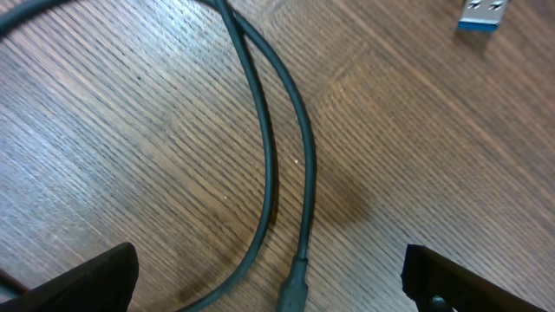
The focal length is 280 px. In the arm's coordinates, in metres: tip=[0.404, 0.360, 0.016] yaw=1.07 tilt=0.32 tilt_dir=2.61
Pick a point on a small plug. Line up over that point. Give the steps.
Small plug: pixel (293, 291)
Where the gripper would land: (273, 231)
Error right in the picture ≈ 0.009 m
Error up in the picture ≈ -0.025 m
Picture right, in the arm's axes = (cos(yaw), sin(yaw)) = (cos(1.07), sin(1.07)) = (0.480, 0.877)
Picture up, in the arm's axes = (-sin(yaw), cos(yaw)) = (-0.877, 0.480)
Move = error right × picture right + error up × picture up = 0.009 × (0.480, 0.877) + (-0.025) × (-0.877, 0.480) = (0.026, -0.004) m
New position = tip + move = (0.404, 0.360) + (0.026, -0.004) = (0.430, 0.356) m
Length of the move = √(0.026² + (-0.004)²) = 0.026 m
Lined up to begin with (within 0.02 m)? 0.026 ≥ 0.02, so no
